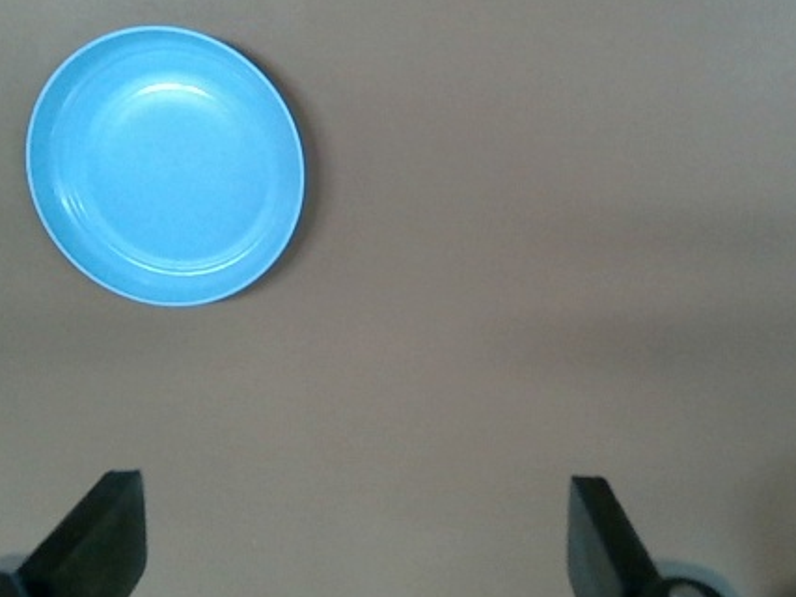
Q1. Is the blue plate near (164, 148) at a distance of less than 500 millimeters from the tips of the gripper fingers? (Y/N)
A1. Y

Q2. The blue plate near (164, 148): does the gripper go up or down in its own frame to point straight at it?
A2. up

